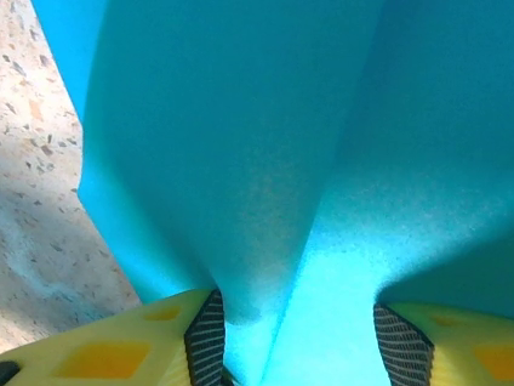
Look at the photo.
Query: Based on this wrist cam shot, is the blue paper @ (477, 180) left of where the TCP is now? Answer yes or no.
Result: no
